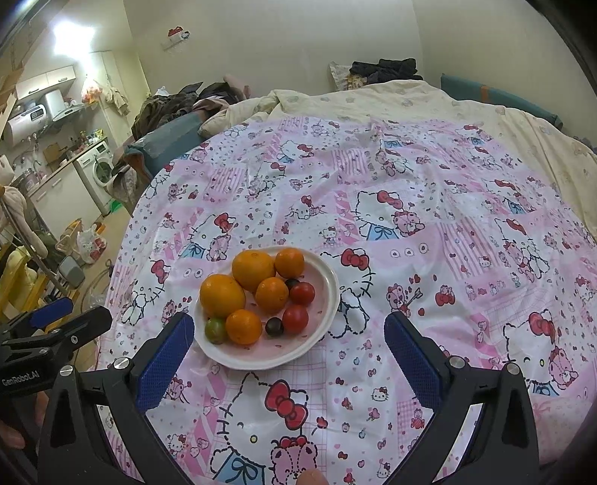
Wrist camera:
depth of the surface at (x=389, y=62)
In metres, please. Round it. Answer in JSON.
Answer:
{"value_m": 1.10}
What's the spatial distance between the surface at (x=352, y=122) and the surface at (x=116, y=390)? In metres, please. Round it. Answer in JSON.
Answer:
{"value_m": 0.92}
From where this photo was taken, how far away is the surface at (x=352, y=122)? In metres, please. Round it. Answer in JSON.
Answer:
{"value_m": 0.78}
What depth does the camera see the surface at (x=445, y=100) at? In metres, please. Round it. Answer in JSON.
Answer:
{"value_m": 0.78}
